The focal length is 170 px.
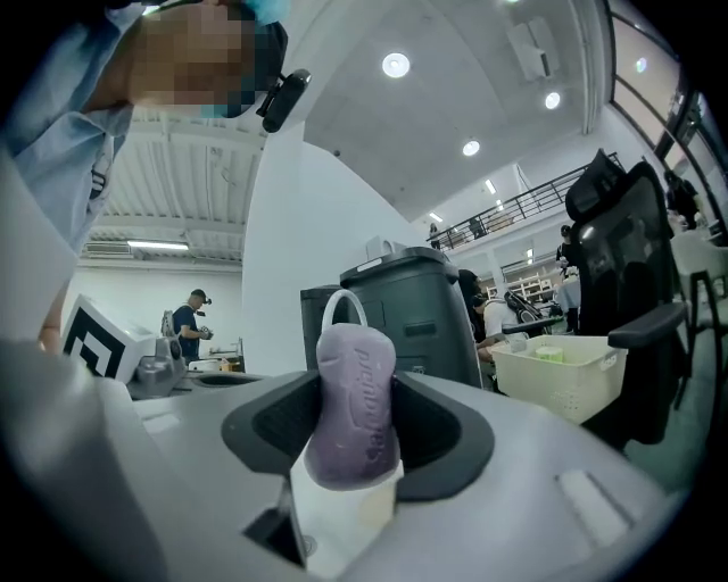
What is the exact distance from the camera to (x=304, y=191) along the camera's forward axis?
1866 millimetres

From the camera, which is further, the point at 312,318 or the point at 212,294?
the point at 212,294

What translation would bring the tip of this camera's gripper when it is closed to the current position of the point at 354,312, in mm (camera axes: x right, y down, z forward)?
(-30, 71, 722)

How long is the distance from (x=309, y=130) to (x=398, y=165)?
9.034 ft

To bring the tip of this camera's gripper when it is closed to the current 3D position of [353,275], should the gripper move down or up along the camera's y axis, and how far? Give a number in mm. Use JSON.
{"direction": "up", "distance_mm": 103}

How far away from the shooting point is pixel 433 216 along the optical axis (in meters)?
6.059

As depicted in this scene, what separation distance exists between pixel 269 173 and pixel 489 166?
629.6 centimetres

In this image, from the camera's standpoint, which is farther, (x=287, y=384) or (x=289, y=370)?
(x=289, y=370)

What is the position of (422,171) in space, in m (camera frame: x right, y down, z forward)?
(1.931, -3.685, 4.685)

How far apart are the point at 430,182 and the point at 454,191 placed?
976 mm

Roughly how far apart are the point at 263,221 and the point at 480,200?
21.122 feet

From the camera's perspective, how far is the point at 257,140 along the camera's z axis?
115.5cm

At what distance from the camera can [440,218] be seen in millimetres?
5932

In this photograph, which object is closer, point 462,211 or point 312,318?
point 312,318

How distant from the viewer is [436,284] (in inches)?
24.61

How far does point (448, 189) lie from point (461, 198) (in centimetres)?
54.3

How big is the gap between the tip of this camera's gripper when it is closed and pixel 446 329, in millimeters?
577

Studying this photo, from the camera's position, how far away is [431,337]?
584 mm

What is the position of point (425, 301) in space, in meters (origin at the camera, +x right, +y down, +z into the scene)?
(0.240, 0.056, 0.616)

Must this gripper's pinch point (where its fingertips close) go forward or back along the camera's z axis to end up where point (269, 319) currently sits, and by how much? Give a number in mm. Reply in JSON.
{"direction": "forward", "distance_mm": 479}

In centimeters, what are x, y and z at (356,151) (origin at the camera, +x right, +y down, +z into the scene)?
(-14.9, -386.0, 415.6)

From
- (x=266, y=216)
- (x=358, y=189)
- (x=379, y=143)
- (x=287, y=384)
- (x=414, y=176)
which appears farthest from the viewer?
(x=414, y=176)

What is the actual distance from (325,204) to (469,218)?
5057 mm

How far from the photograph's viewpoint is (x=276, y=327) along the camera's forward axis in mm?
595

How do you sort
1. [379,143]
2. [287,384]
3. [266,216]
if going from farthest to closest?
[379,143] → [266,216] → [287,384]

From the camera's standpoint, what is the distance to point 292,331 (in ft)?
2.065

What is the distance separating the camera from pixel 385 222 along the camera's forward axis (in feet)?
8.972
